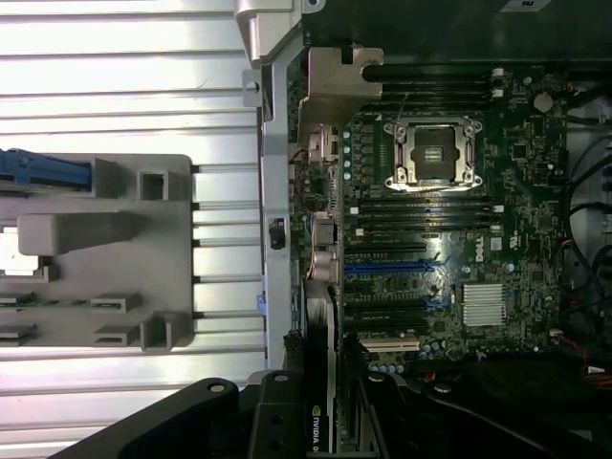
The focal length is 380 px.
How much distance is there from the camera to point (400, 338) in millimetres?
397

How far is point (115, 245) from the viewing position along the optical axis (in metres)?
0.401

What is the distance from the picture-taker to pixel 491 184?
0.391 meters

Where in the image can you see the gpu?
[320,374]

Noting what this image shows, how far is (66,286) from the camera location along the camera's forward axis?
1.312 feet

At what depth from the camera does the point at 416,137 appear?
1.258 feet

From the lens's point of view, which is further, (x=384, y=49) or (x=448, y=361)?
(x=448, y=361)

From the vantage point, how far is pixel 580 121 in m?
0.396

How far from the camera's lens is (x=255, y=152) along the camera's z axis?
402 mm

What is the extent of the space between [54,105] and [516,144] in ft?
1.606

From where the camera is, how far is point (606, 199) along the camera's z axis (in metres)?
0.408

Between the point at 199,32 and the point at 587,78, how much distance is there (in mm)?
413

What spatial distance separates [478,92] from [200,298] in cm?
36.4

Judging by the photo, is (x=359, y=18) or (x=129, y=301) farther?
(x=129, y=301)

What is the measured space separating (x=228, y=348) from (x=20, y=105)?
0.343 m

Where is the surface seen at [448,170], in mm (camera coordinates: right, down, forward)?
(147, -65, 386)

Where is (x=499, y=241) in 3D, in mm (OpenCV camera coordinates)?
(205, 8, 395)

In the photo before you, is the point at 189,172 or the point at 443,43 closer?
the point at 443,43
